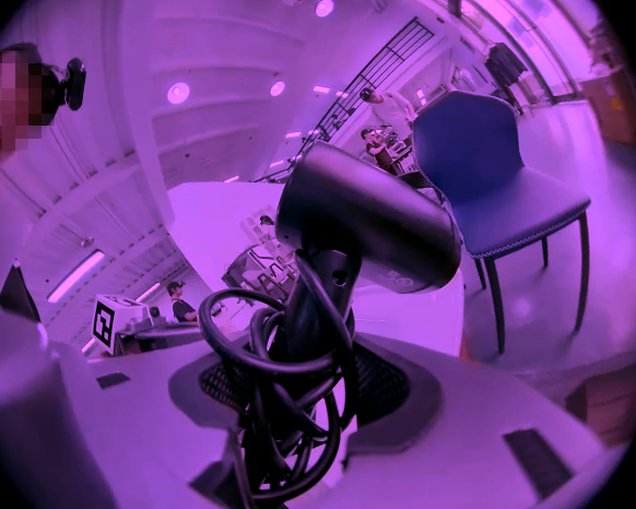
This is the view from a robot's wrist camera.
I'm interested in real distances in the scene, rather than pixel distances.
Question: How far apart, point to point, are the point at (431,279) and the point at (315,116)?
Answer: 8.88 metres

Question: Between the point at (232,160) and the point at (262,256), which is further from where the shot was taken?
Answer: the point at (232,160)

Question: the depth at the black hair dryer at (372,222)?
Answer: 0.10 metres

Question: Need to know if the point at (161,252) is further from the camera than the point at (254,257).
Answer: yes

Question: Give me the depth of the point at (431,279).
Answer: 0.11 metres

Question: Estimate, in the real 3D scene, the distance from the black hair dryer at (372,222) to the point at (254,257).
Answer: 2.67 metres

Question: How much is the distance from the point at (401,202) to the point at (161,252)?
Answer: 4.97 metres

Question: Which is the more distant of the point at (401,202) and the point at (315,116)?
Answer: the point at (315,116)

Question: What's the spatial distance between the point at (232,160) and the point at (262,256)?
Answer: 6.21 metres

